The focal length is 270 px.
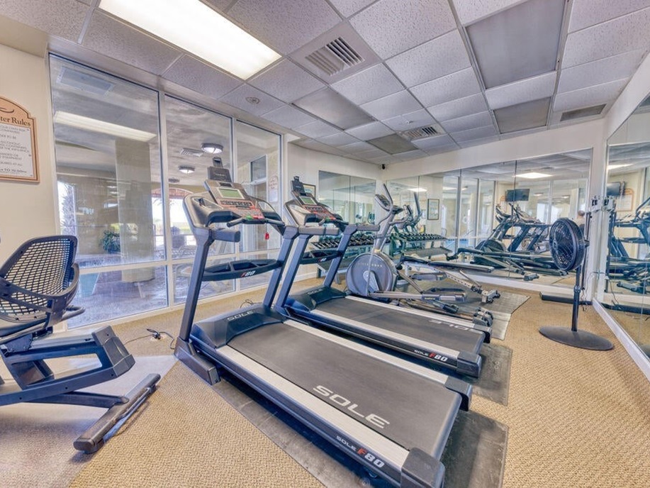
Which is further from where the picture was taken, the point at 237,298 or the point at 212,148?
the point at 212,148

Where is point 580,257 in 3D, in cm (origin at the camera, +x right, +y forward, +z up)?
(248, 282, -13)

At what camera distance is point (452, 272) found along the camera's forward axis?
4.60 meters

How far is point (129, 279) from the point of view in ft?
12.7

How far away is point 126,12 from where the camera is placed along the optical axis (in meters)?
2.05

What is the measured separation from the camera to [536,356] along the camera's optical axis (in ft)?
8.73

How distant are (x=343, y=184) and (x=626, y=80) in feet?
15.6

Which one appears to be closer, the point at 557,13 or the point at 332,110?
the point at 557,13

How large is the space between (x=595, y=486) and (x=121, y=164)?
5396 millimetres

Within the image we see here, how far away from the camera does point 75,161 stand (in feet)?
10.4

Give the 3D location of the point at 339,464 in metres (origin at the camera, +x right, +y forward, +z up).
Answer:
(0.07, 1.44, -1.16)

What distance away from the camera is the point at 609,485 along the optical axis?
1.41 metres

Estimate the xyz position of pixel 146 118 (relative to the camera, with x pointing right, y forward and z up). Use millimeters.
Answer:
(-2646, 3853, 1843)

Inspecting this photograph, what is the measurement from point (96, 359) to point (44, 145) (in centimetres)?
213

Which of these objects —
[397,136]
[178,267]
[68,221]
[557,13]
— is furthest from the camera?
[397,136]

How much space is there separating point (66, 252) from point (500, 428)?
283cm

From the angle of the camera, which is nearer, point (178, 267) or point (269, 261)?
point (269, 261)

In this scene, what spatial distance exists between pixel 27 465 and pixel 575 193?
7.51 metres

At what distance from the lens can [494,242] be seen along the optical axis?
5360mm

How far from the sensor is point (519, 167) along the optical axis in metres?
5.61

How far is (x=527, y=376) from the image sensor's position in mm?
2328

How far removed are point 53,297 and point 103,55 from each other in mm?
2585

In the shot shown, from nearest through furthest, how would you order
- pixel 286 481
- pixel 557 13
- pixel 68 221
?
pixel 286 481, pixel 557 13, pixel 68 221
